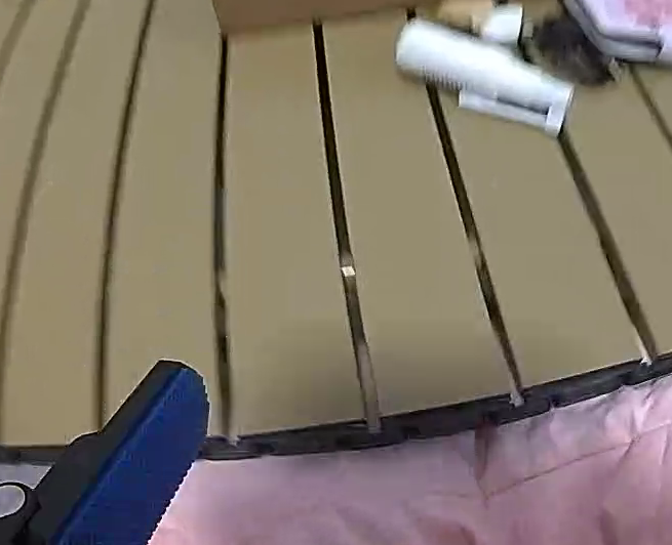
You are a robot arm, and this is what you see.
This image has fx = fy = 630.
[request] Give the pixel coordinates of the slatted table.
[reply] (271, 228)
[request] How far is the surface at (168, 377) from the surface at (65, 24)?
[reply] Around 388 millimeters
